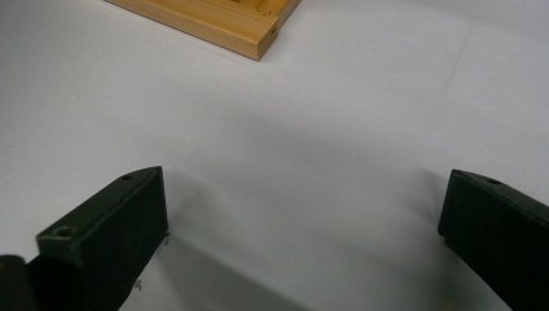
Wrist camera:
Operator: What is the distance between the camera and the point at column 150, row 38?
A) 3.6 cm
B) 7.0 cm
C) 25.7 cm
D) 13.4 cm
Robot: D
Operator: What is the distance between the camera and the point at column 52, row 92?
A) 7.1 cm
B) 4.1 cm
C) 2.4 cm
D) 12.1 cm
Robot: D
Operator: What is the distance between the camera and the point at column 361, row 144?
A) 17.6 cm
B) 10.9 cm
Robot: B
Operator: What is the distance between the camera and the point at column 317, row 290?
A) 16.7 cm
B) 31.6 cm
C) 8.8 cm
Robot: C
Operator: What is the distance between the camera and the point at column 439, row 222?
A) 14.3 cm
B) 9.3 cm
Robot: B
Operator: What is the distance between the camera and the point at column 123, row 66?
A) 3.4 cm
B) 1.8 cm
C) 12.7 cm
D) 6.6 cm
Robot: C
